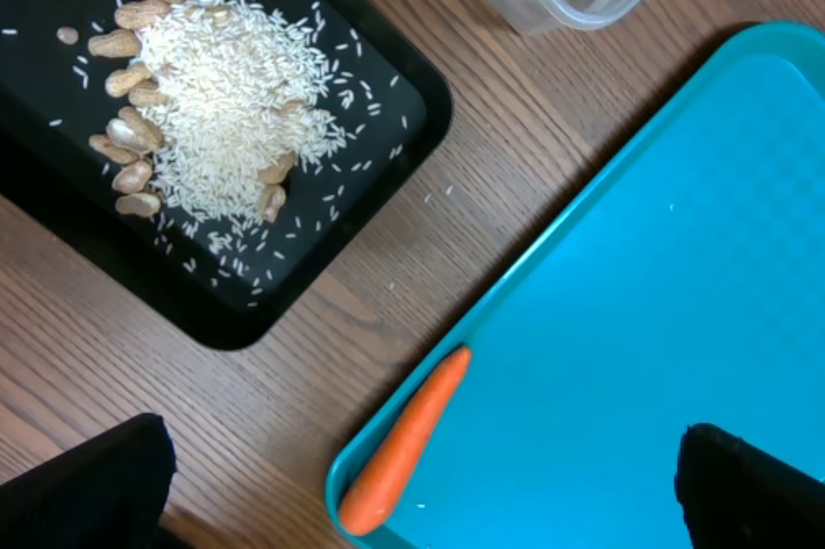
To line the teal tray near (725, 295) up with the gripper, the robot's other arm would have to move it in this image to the left.
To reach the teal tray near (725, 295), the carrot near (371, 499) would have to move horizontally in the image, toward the right.
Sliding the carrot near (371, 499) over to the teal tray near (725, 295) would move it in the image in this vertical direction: up.
